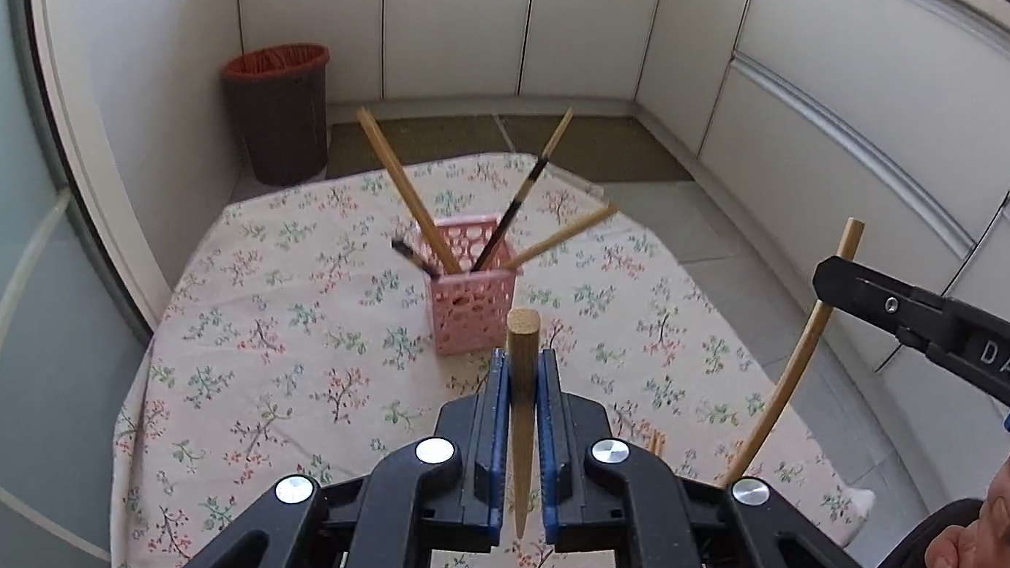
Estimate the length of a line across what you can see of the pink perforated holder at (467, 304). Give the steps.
Actual size ≈ 12.0 cm
Edge pixels: (462, 217), (483, 348)
Size in the image = √((483 - 462)² + (348 - 217)²) = 133 px
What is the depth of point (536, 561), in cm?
27.2
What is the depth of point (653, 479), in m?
0.070
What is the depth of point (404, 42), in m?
1.096
